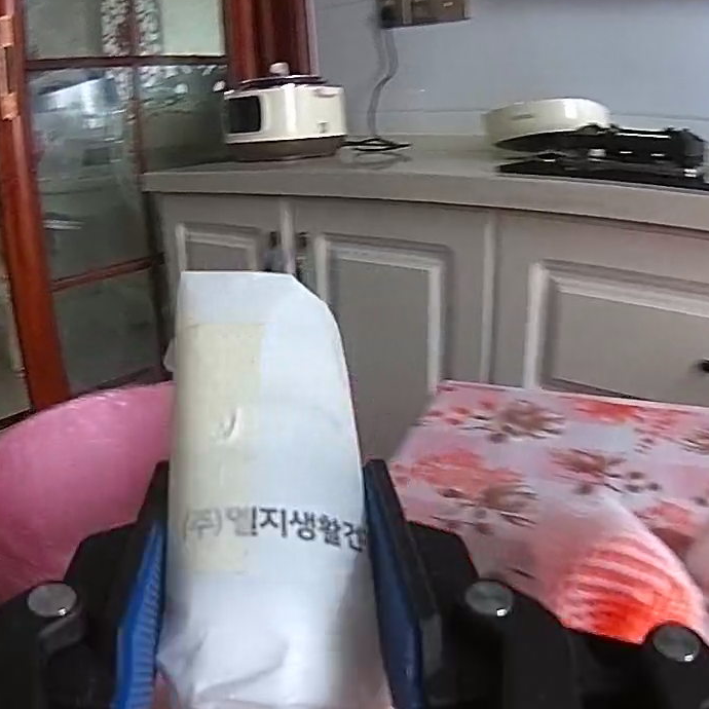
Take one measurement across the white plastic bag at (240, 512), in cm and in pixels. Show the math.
Physical size ≈ 3.2 cm
Endpoints: (169, 520), (361, 500)
Apparent size = √((361 − 169)² + (520 − 500)²) = 193 px
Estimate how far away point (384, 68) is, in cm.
148.8
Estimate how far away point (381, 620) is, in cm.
8.9
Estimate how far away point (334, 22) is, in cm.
155.0
